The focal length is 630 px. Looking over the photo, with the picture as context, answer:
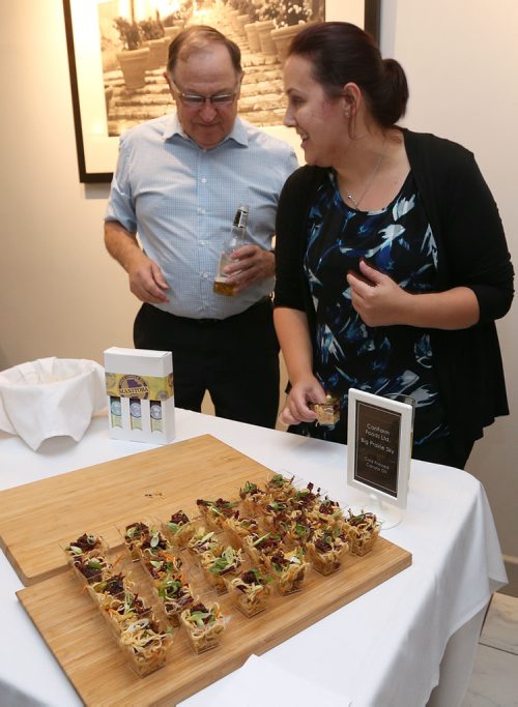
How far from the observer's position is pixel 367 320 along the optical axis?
1275 millimetres

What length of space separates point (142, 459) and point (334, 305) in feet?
1.77

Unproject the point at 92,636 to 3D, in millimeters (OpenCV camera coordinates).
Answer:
(-214, 364, 808)

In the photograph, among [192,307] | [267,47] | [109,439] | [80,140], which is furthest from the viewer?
[80,140]

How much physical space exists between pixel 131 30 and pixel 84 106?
0.43 meters

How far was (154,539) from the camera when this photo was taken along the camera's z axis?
37.9 inches

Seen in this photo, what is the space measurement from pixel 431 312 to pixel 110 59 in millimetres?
2220

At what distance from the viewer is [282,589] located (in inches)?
34.4

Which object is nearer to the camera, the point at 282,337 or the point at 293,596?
the point at 293,596

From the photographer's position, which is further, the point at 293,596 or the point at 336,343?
the point at 336,343

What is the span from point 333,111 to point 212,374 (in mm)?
967

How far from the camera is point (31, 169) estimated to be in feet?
10.9

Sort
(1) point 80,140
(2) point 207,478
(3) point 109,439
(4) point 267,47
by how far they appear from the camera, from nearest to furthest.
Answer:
(2) point 207,478
(3) point 109,439
(4) point 267,47
(1) point 80,140

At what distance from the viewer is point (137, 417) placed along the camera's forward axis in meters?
1.43

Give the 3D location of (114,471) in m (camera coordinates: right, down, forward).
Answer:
(-0.29, 0.24, 1.28)

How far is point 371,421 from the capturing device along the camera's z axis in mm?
1070

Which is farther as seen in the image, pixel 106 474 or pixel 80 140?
pixel 80 140

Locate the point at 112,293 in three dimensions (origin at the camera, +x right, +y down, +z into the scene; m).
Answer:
(-0.75, -0.31, 3.21)

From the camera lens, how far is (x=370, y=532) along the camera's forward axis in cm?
97

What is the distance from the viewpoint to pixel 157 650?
74cm

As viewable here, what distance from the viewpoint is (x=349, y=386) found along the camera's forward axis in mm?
1423

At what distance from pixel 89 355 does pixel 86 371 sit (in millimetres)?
1971

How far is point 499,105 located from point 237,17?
107 cm
